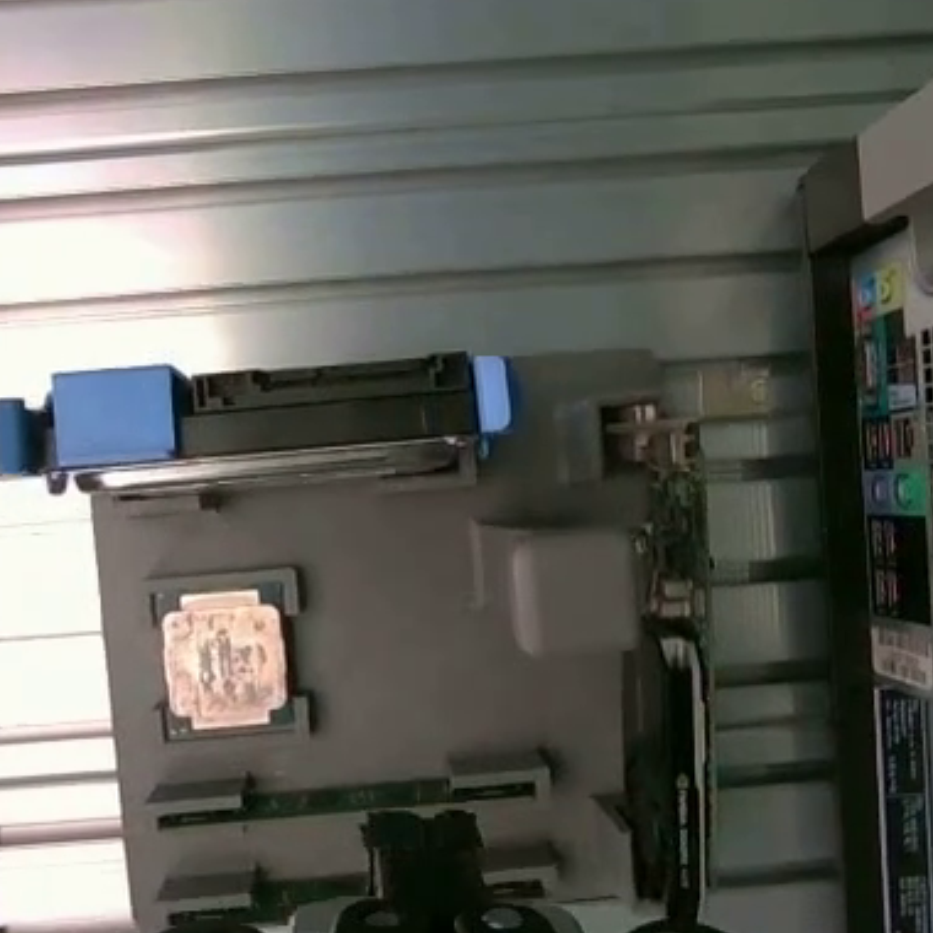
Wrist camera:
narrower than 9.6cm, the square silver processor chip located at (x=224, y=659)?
yep

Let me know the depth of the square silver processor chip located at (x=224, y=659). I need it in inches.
roughly 13.8in

